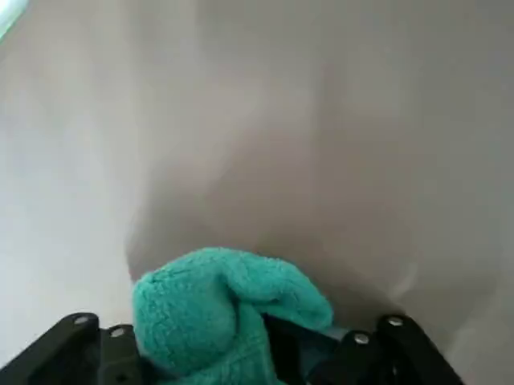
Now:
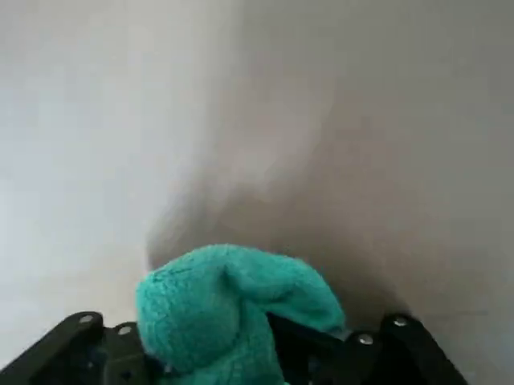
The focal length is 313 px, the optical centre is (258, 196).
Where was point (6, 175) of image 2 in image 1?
[150, 166]
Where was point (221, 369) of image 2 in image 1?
moved
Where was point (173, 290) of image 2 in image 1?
moved
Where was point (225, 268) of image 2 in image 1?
moved
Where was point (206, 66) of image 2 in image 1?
out of view
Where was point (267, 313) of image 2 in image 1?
moved
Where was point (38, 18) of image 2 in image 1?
out of view
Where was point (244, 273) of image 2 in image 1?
moved
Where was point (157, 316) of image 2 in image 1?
moved
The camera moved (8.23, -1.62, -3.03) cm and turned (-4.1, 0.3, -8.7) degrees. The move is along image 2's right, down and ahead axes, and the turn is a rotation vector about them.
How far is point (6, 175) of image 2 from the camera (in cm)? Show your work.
In image 1: (150, 166)
Lens distortion: small
With the camera's turn undone = (150, 166) rotated by (4.1, -0.3, 8.7) degrees = (155, 127)
Shift in x = 155 - 6 = 149 px
Pixels from centre = 155 - 258 = -103 px
Depth = (focal length * move right - pixels from centre * move ahead) / shift = (313 * 8.23 - (-103) * (-3.03)) / 149 = (2575.99 - 312.09) / 149 = 2263.9 / 149 = 15.2 cm
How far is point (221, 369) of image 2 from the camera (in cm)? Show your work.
In image 1: it moved, so can't triangulate
Depth by eye: about 9.6 cm
